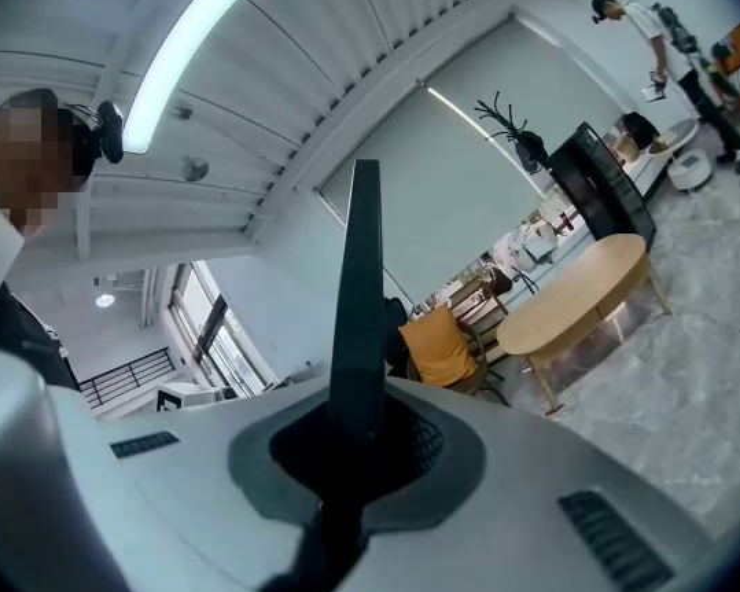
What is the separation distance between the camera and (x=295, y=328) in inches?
103.11

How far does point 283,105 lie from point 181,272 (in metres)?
4.941

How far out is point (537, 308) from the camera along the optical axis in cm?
101.0

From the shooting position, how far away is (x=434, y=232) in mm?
1982

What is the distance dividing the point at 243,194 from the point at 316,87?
1.368 m

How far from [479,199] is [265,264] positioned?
8.677 feet

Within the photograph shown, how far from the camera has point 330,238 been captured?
7.072 feet

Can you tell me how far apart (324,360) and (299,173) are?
88.77 inches

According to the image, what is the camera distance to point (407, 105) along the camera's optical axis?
170.2cm

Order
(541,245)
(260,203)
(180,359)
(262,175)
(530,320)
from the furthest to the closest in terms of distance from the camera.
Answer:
(180,359), (260,203), (262,175), (541,245), (530,320)

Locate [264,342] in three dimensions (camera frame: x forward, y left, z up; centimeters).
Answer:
(291.1, 158.4, -72.5)

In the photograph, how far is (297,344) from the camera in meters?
2.671

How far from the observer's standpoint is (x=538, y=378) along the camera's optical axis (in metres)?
0.845

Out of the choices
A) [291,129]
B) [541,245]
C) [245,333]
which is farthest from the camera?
[245,333]

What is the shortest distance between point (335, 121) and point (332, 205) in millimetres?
936

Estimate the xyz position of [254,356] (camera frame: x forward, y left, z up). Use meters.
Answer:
(3.458, 2.089, -1.134)

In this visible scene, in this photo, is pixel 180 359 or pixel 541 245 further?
pixel 180 359

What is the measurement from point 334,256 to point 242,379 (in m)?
3.621

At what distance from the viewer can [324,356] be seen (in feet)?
8.363

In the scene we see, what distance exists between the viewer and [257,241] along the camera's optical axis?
251.8 centimetres

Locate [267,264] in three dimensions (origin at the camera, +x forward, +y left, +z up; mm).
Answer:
(2552, 1367, 403)

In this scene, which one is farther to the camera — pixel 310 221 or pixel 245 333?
pixel 245 333
